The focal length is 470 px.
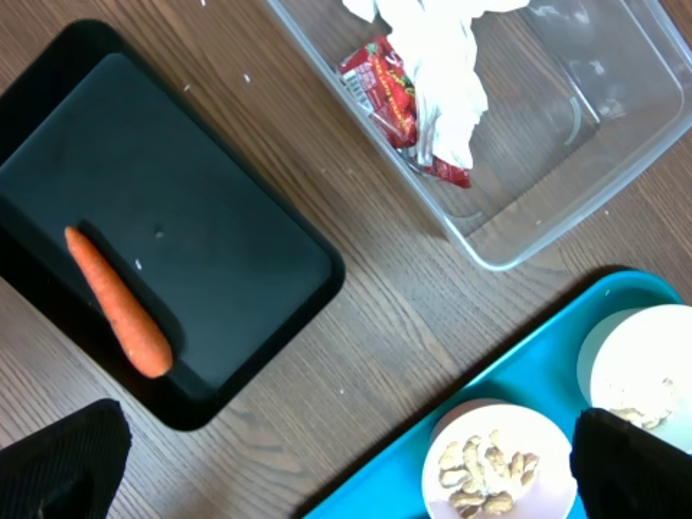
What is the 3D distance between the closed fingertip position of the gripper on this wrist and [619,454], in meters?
0.05

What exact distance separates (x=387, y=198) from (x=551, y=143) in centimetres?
14.4

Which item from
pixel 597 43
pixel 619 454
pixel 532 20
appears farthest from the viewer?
pixel 532 20

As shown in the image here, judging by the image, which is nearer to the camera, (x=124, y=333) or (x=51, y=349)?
(x=124, y=333)

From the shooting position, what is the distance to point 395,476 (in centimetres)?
40.1

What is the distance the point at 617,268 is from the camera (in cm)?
39.5

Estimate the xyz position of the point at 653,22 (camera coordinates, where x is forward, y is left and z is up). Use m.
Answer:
(0.287, -0.192, 0.148)

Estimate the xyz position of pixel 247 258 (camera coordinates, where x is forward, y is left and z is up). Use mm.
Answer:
(384, 81, 1)

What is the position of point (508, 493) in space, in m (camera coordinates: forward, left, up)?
(0.386, -0.135, -0.196)

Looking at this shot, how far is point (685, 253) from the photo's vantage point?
1.299 ft

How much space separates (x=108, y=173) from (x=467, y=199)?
0.954 ft

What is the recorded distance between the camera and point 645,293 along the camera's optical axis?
15.24 inches

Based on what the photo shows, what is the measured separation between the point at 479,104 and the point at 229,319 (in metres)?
0.26

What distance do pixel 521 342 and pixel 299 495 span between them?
0.757 ft

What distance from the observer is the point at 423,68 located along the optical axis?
0.35m

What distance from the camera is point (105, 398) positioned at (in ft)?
1.29

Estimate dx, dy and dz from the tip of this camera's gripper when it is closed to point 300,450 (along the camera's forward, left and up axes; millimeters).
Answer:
(306, 39, -130)

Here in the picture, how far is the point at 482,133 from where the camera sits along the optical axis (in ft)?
1.25

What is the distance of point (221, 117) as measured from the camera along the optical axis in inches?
14.80

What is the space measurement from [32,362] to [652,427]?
20.38 inches

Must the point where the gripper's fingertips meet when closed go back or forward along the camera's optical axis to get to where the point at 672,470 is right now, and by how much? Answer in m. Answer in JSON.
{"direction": "back", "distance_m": 0.027}

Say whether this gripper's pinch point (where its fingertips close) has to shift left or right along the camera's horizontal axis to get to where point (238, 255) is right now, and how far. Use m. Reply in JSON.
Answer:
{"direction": "left", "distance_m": 0.088}

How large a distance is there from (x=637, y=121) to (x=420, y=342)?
23.6 centimetres

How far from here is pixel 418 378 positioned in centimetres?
39.8

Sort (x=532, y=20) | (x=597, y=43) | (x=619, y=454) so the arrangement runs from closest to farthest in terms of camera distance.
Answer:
(x=619, y=454), (x=597, y=43), (x=532, y=20)

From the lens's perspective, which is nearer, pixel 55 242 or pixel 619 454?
pixel 619 454

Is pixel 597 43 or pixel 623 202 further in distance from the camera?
pixel 623 202
